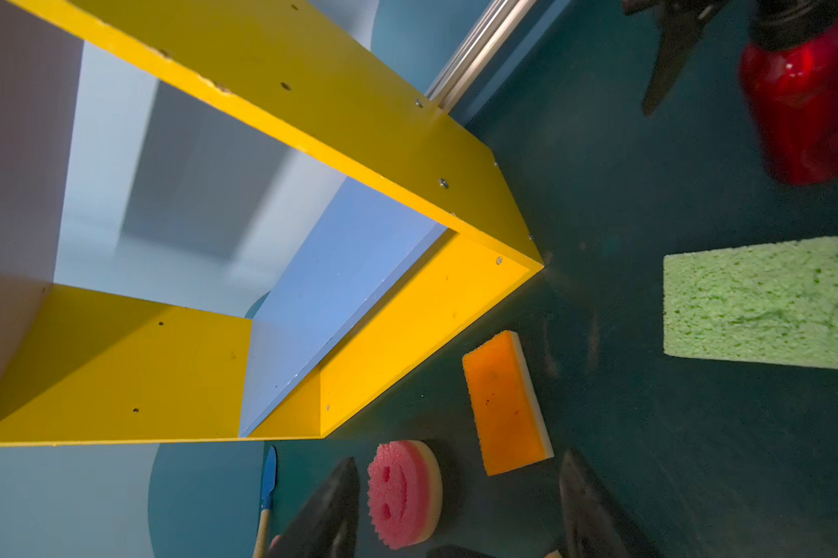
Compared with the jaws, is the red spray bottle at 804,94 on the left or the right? right
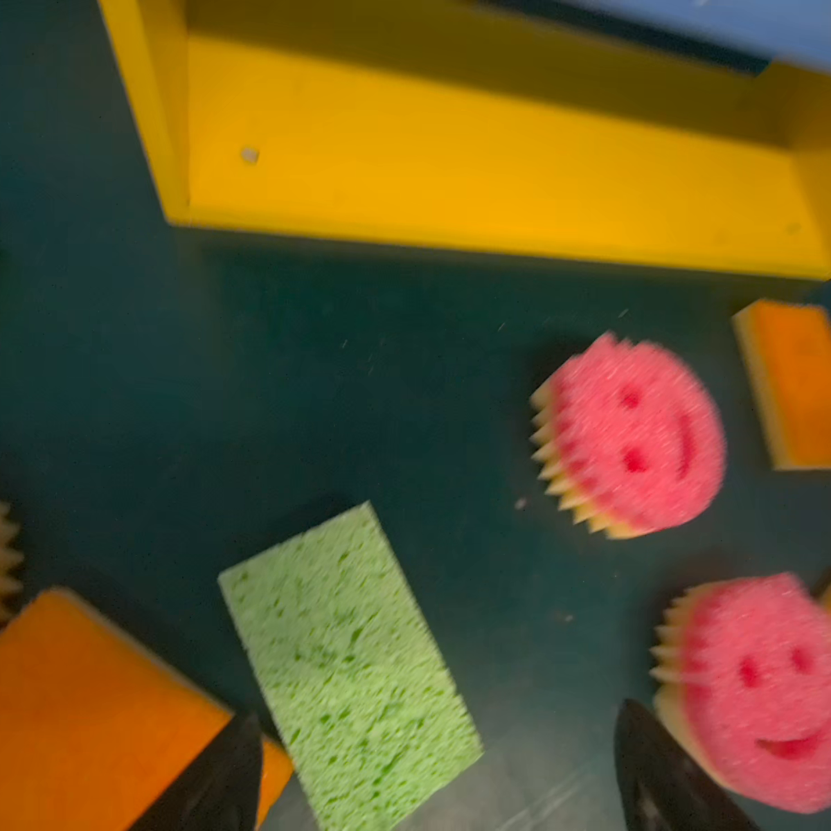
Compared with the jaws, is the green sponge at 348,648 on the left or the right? left
